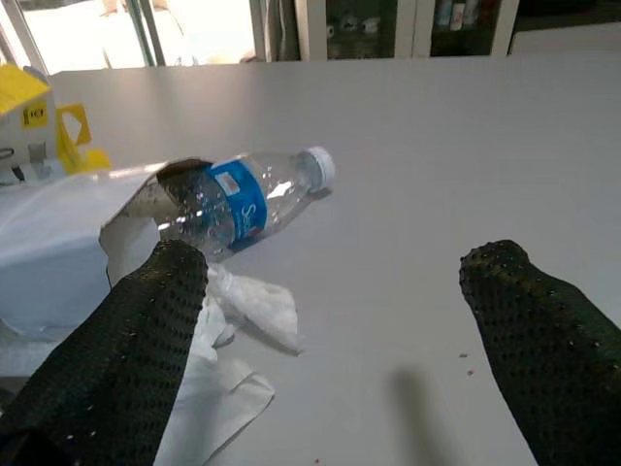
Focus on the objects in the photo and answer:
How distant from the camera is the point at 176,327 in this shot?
0.263 feet

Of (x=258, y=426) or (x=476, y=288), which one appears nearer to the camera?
(x=476, y=288)

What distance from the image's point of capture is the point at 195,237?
204 millimetres

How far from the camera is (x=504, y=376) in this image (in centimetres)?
8.4

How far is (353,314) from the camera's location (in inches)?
7.16

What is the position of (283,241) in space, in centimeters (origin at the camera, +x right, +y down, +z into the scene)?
(-1.5, 0.8, 23.4)

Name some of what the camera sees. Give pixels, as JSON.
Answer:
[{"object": "clear plastic bottle", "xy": [244, 199]}]

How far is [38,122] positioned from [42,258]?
0.175m

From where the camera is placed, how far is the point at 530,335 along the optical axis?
2.92 inches

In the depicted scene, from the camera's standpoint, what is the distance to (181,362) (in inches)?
3.30

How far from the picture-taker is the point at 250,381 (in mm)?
155

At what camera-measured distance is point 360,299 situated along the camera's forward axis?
18.9 cm

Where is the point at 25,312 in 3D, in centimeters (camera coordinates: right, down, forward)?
(-9.4, 2.8, 12.8)

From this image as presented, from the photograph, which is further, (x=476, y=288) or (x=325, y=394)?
(x=325, y=394)

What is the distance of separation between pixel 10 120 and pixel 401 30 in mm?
1224

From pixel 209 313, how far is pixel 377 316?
77 millimetres

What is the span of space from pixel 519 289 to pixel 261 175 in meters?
0.178

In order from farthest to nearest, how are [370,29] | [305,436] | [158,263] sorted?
[370,29]
[305,436]
[158,263]
